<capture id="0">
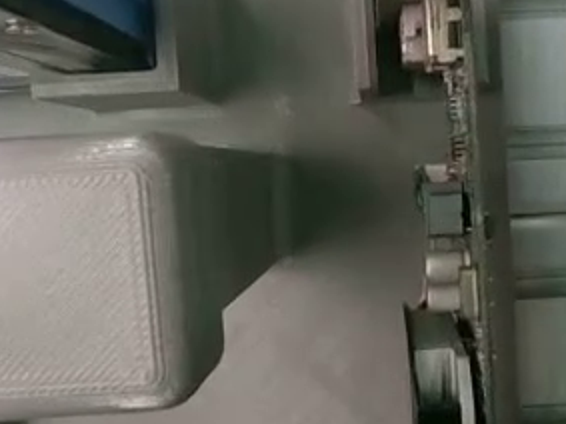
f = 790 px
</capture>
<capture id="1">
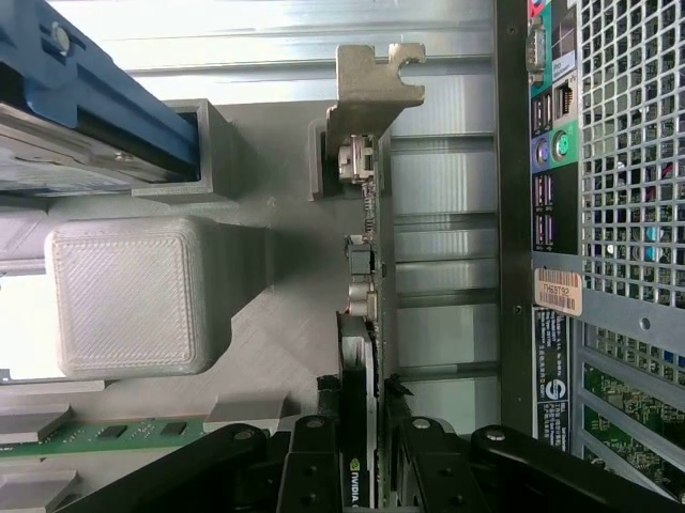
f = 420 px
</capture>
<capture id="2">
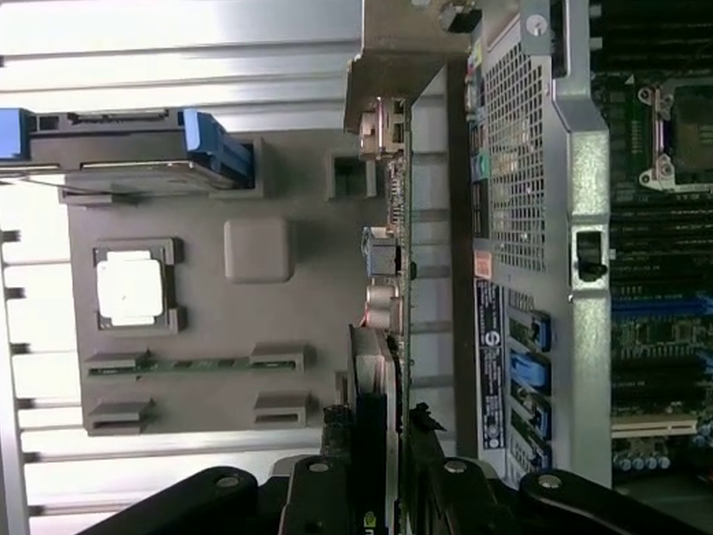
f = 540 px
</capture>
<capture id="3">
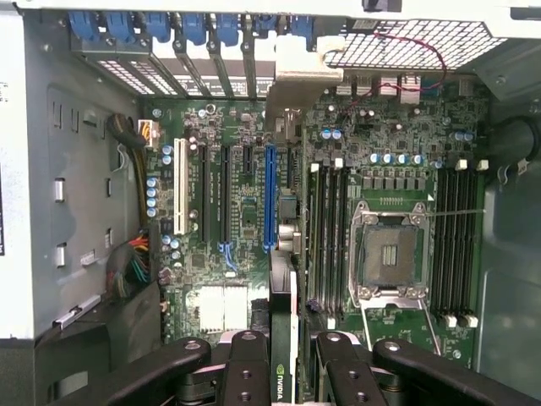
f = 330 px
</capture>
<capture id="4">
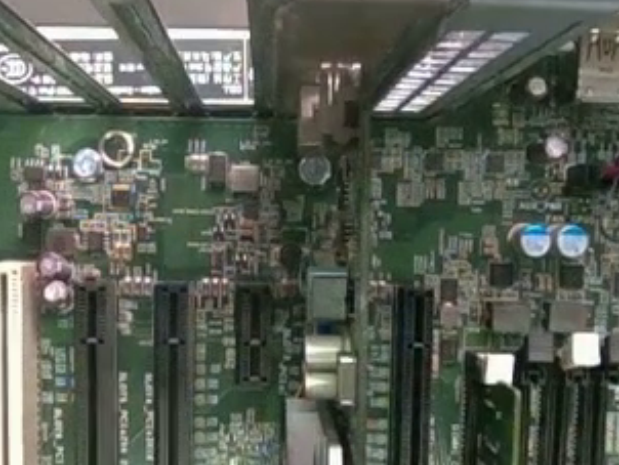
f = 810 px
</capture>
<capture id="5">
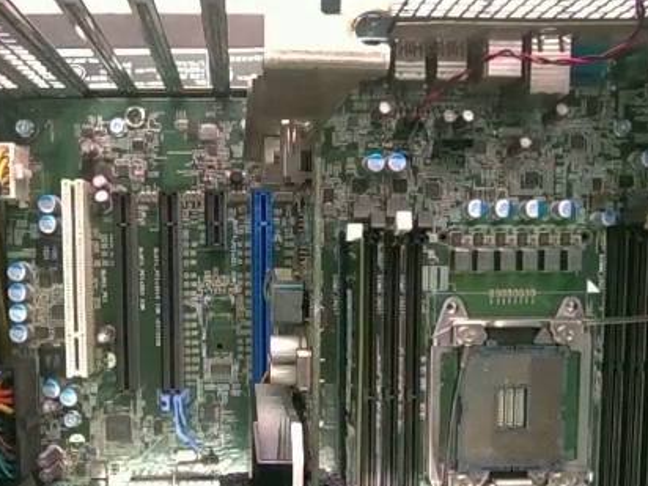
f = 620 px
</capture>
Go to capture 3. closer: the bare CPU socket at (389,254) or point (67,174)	point (67,174)
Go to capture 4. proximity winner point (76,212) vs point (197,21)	point (197,21)
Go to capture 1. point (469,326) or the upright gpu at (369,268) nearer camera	upright gpu at (369,268)
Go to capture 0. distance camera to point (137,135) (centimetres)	8.3
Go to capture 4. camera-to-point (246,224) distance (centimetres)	21.0
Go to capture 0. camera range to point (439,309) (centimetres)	14.9
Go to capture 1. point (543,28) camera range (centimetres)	18.3
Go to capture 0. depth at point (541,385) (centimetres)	21.9
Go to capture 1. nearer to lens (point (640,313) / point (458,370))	point (640,313)
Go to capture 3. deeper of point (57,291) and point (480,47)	point (480,47)
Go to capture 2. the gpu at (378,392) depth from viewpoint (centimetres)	14.0
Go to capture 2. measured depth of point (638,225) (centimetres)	36.4
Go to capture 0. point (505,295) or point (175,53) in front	point (175,53)
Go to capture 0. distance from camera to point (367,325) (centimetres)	22.0
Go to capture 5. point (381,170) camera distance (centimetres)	28.8
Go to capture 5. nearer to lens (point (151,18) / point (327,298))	point (151,18)
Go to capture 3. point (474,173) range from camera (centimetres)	30.8
